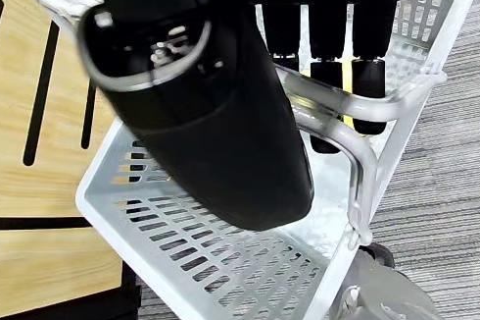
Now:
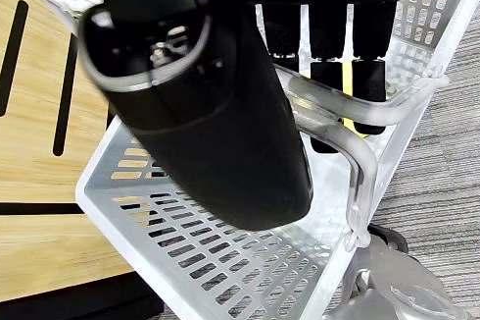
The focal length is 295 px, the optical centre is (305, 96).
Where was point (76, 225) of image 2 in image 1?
[46, 240]
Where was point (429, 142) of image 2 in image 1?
[416, 156]
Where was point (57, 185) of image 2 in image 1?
[26, 196]
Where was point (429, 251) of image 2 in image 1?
[415, 266]
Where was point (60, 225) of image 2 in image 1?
[28, 240]
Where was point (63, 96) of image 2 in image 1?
[36, 101]
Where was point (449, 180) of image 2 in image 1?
[435, 193]
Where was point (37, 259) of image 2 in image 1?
[3, 277]
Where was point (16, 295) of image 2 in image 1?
out of view
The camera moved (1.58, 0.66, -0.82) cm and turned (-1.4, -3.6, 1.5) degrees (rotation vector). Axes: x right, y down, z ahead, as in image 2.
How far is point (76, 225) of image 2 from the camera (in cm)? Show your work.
Match in image 1: (46, 240)
Lens distortion: small
Corrected for the turn = (46, 240) rotated by (1.4, 3.6, -1.5) degrees = (83, 230)
Shift in x = 83 − 76 = 7 px, too small to triangulate
Depth ≈ 48.5 cm
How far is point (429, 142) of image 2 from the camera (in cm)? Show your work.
Match in image 1: (416, 156)
Lens distortion: small
Corrected for the turn = (416, 156) rotated by (1.4, 3.6, -1.5) degrees = (439, 147)
Shift in x = 439 − 429 = 10 px
Pixels from centre = 439 − 305 = 134 px
Depth = (focal length × move right − pixels from centre × move ahead) / shift = (295 × 1.58 − 134 × (-0.82)) / 10 = (466.1 − (-109.88)) / 10 = 575.98 / 10 = 57.6 cm
